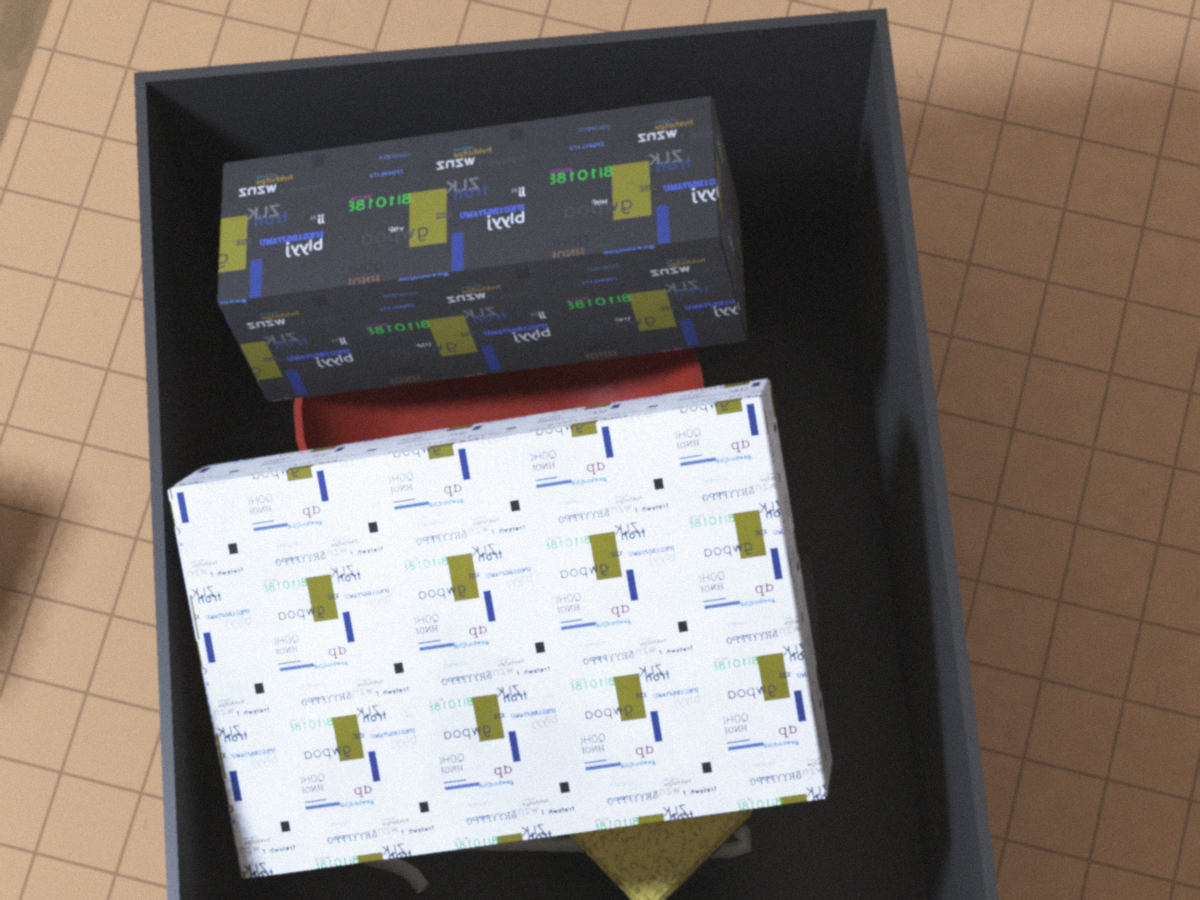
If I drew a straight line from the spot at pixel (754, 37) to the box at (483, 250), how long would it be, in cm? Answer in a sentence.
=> A straight line from the spot at pixel (754, 37) to the box at (483, 250) would be 15cm long.
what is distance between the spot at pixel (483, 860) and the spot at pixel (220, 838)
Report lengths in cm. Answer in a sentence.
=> Measured in 3D, the distance from the spot at pixel (483, 860) to the spot at pixel (220, 838) is 14cm.
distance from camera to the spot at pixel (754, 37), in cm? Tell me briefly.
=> The depth of the spot at pixel (754, 37) is 127cm.
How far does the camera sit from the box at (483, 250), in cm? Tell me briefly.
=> Measured from the camera, the box at (483, 250) is 122cm away.
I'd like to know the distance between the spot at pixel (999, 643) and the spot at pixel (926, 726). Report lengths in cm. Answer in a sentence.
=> The actual distance between the spot at pixel (999, 643) and the spot at pixel (926, 726) is close to 11cm.
